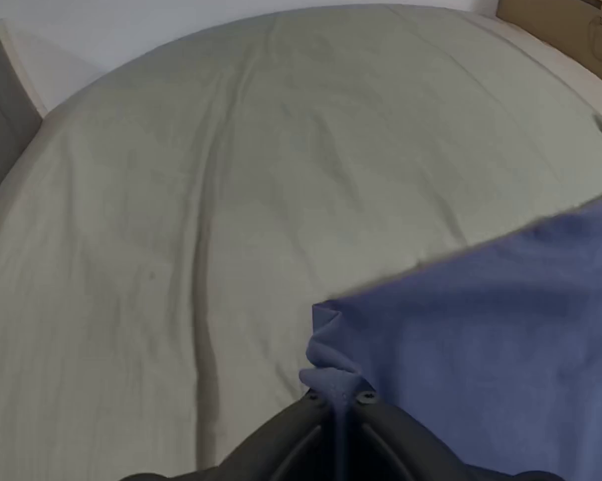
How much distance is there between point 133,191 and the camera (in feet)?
0.677

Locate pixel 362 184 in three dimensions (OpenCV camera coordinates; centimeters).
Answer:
(3.8, -3.5, 17.1)

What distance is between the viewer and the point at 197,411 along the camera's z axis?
109 mm

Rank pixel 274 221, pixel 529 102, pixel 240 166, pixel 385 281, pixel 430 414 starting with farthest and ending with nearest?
pixel 529 102 > pixel 240 166 > pixel 274 221 > pixel 385 281 > pixel 430 414

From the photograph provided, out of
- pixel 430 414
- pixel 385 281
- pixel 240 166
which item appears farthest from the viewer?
pixel 240 166

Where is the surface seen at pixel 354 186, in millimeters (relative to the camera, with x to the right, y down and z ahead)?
(33, -34, 171)

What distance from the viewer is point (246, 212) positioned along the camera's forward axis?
0.558 ft

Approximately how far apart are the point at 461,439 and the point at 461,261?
0.087m

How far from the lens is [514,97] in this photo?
0.766ft

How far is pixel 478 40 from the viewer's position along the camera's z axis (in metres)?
0.375

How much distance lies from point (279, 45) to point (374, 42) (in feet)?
0.465

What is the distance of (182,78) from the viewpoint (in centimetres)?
35.1

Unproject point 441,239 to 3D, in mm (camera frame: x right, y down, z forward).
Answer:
(75, -1, 140)

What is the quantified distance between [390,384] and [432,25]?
64.8 cm

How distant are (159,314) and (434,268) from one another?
0.482 ft

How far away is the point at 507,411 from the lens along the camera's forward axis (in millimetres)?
83

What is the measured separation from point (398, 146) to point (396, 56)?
0.690 ft

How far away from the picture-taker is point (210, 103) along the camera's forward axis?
0.273 metres

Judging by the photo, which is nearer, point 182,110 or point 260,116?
point 260,116

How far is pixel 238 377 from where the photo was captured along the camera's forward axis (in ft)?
0.380

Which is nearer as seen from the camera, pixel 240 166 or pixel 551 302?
pixel 551 302

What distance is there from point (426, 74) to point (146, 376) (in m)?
0.367
